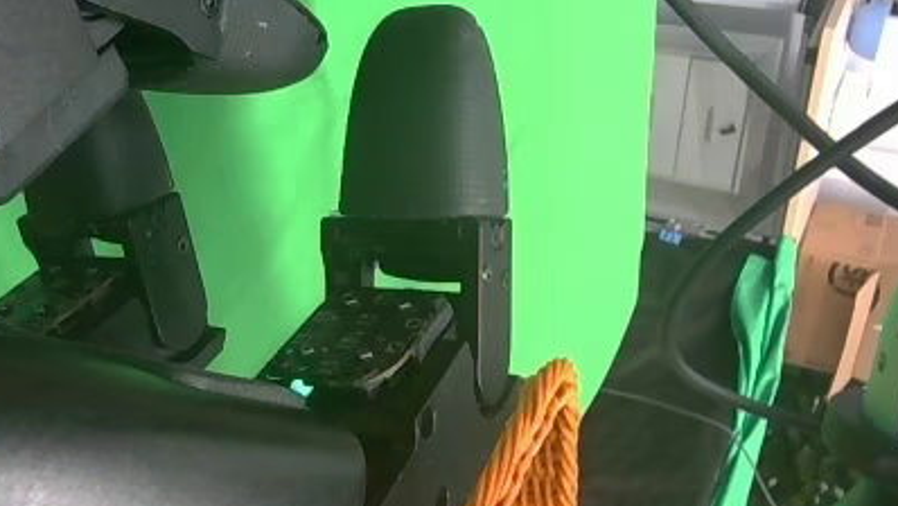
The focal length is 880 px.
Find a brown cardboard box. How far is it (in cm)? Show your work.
Location: (856, 254)
Edge pixels: (804, 366), (877, 216)
Span in the image = sqrt((877 - 804)^2 + (366 - 216)^2) = 167 px
Physical span ≈ 41.8 cm
Distance from the camera = focal length * physical span / span in the image = 880 * 41.8 / 167 = 220.3 cm
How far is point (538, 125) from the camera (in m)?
0.50
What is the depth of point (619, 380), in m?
1.08
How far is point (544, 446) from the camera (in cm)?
36.1
